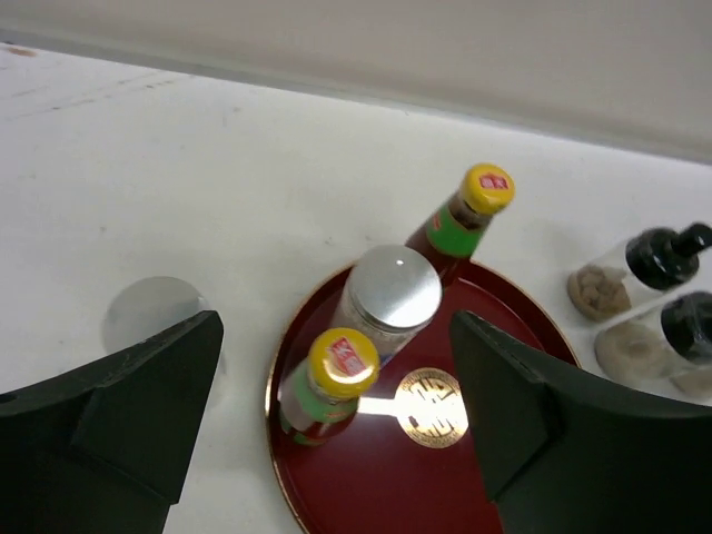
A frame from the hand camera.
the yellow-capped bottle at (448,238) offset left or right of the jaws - right: 0.075 metres
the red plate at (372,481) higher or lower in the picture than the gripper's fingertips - lower
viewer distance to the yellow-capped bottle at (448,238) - 0.304 metres
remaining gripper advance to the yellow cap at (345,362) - 0.015 metres
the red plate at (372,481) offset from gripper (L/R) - right: 0.025 metres
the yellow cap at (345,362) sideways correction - right: 0.004 metres
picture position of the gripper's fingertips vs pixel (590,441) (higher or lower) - higher
